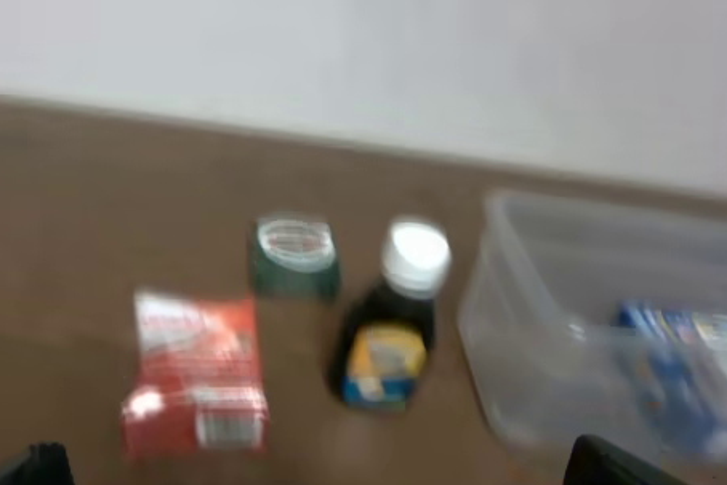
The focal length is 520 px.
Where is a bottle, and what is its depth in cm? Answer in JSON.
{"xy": [386, 341], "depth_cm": 26.6}
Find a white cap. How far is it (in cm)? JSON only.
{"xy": [418, 256], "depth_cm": 23.8}
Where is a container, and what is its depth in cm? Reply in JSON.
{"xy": [578, 256], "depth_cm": 35.4}
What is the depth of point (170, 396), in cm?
24.3
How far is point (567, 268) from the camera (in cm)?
36.0
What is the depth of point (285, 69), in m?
0.548
